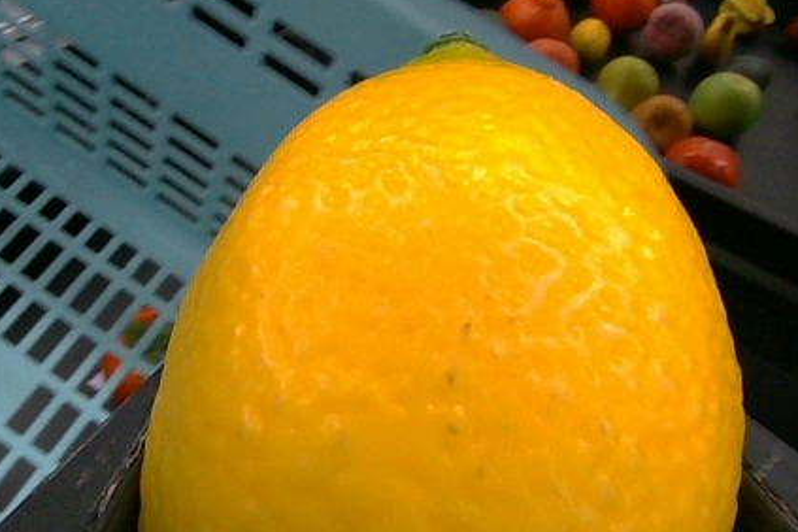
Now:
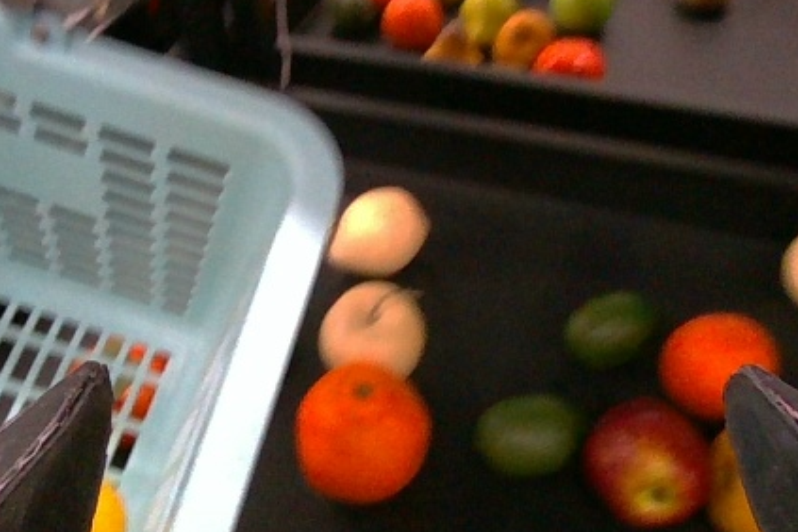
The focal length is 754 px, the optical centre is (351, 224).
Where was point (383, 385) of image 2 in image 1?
hidden
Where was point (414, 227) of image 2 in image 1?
hidden
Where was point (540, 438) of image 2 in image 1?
out of view
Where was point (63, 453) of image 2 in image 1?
on the gripper
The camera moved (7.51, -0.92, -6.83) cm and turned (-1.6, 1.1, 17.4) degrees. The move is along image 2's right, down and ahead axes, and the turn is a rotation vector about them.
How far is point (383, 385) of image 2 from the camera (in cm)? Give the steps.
Match in image 1: hidden, so can't triangulate
Estimated depth ≈ 53.4 cm
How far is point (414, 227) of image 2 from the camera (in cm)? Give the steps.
Match in image 1: hidden, so can't triangulate
Estimated depth ≈ 69.0 cm
